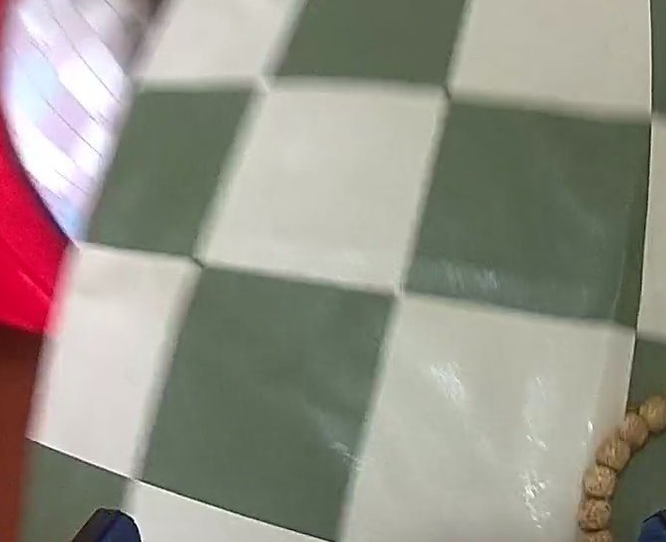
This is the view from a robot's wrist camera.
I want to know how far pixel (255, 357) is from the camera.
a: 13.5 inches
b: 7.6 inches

b: 7.6 inches

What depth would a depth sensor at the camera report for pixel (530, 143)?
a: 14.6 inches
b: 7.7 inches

b: 7.7 inches

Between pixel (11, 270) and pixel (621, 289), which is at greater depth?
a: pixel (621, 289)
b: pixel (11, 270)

b: pixel (11, 270)

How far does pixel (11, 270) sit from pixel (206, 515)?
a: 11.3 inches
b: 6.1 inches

a: 11.3 inches

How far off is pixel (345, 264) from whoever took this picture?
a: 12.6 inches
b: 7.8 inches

b: 7.8 inches

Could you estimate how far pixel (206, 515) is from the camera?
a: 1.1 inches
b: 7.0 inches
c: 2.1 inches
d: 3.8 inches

b: 7.0 inches

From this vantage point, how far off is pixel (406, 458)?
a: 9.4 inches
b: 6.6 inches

b: 6.6 inches

